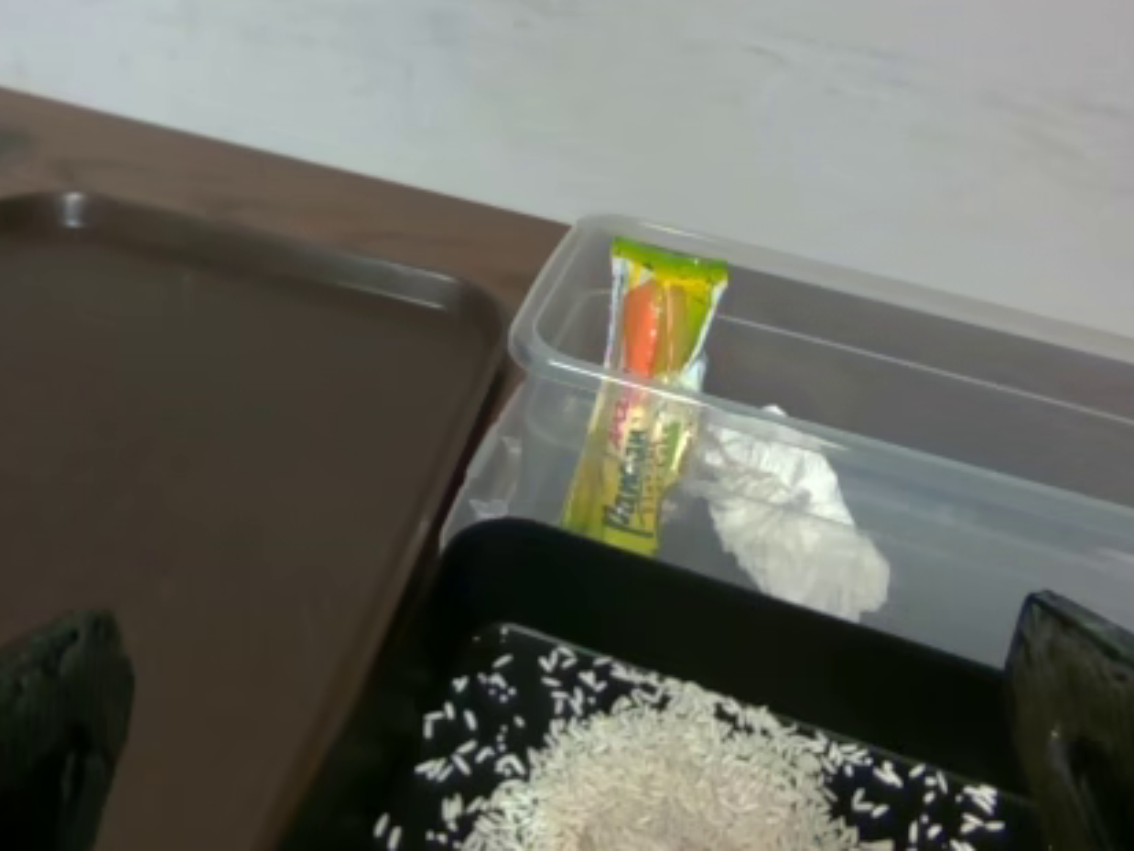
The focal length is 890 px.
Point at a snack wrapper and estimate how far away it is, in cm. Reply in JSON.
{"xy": [671, 284], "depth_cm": 35.0}
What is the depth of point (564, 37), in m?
0.559
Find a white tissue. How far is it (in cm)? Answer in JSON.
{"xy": [797, 547], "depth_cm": 32.7}
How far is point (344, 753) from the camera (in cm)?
23.1
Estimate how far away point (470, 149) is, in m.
0.608
